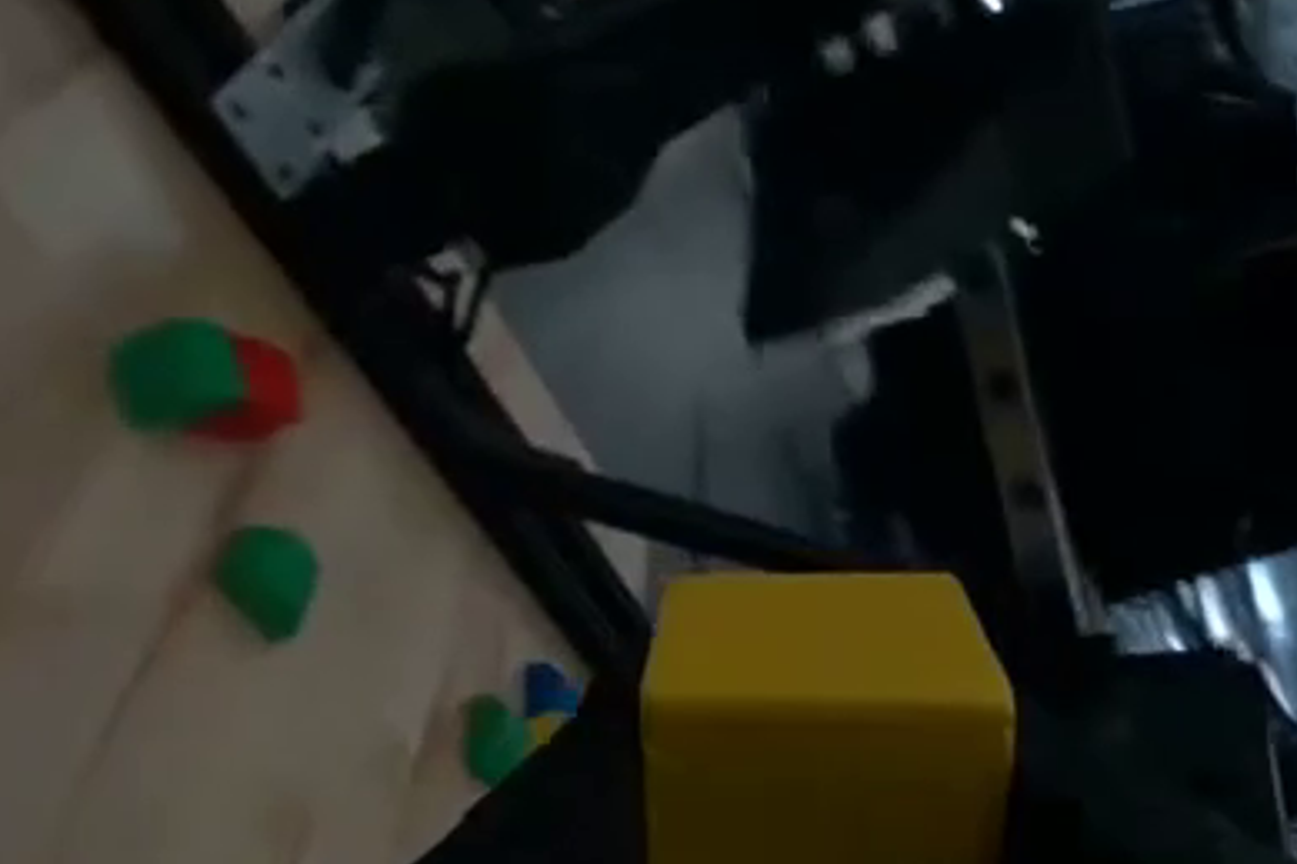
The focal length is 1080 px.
Input: Seen from the camera, does reaching the blue block at 545,675 from its right put the hand between the green block at 268,562 and the blue block at 545,675?
Output: No
Input: If this picture were rotated 180 degrees, would the blue block at 545,675 end up to the right or left of the yellow block at 825,682?
Output: Right
Input: To focus on the yellow block at 825,682 instead of the green block at 268,562, should a photographer set the lens nearer or farther?
Output: Nearer
Input: If a robot misplaced the yellow block at 825,682 onto the green block at 268,562's location, which direction in the image fixes it, right or left?
Output: Right
